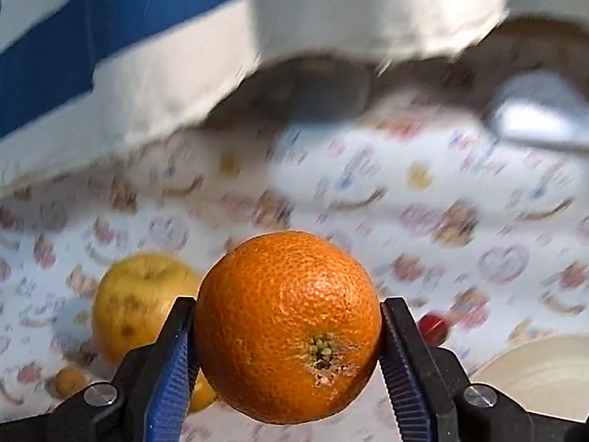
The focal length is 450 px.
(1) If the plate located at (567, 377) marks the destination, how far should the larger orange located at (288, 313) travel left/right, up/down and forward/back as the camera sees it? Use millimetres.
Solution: 180 to the right; 95 down; 141 forward
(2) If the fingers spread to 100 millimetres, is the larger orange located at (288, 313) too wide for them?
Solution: no
